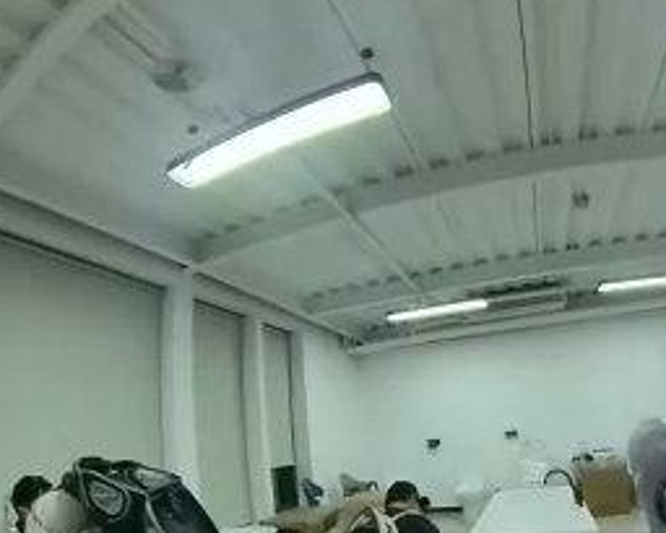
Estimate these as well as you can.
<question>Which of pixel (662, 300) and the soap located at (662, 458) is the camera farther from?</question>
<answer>pixel (662, 300)</answer>
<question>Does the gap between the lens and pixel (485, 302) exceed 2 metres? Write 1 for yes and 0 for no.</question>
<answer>1</answer>
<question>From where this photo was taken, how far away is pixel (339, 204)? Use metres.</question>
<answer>2.73</answer>
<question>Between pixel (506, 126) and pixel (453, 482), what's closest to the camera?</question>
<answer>pixel (506, 126)</answer>
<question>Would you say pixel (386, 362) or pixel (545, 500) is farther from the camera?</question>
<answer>pixel (386, 362)</answer>
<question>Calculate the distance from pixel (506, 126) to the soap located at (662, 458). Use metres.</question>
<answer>2.50</answer>
